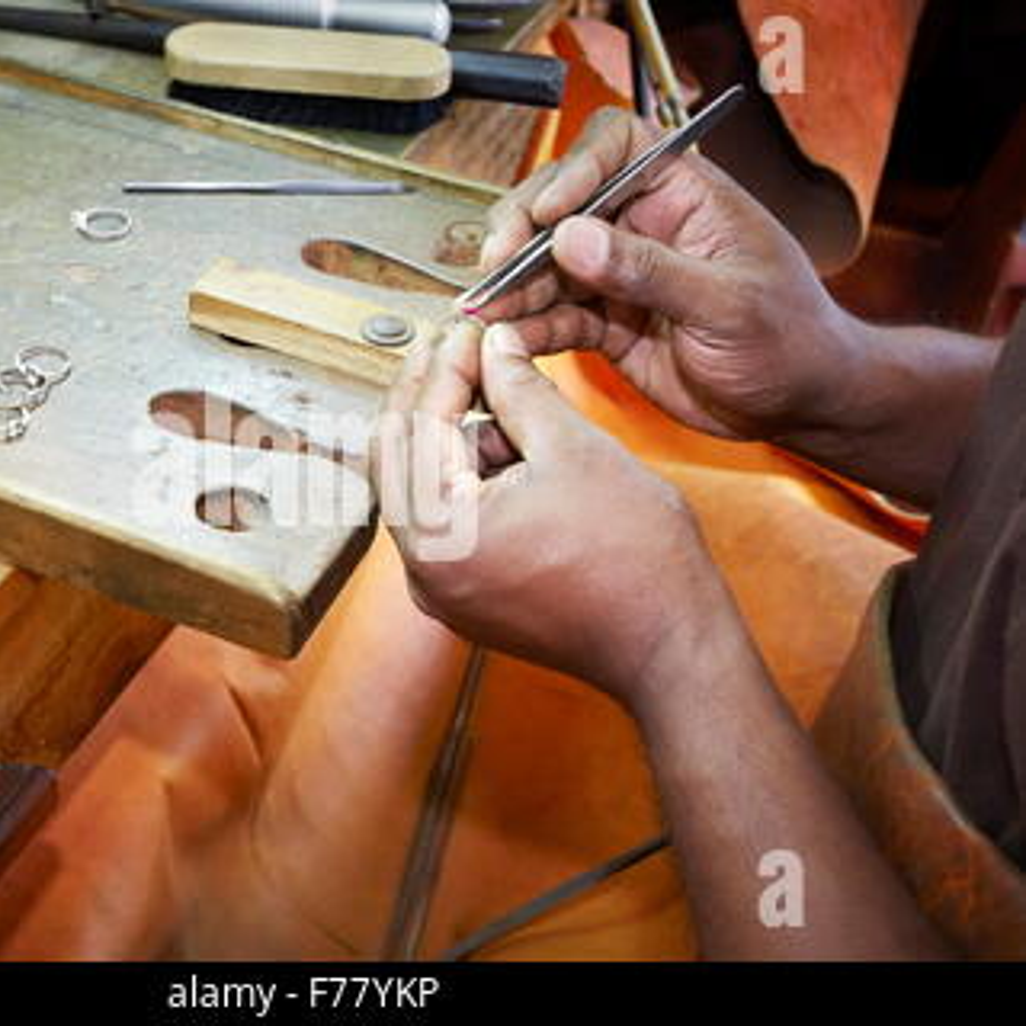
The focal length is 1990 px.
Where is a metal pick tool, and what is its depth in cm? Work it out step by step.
Location: (597, 203)
Endpoints: (460, 309), (742, 88)
Apparent size = √((742 - 460)² + (309 - 88)²) = 358 px
Real size ≈ 12.5 cm
Distance from the camera = focal length × real size / apparent size = 1990 × 12.5 / 358 = 69.5 cm
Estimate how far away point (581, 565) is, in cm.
61.8
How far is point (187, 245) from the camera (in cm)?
74.7
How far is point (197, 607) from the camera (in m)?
0.626
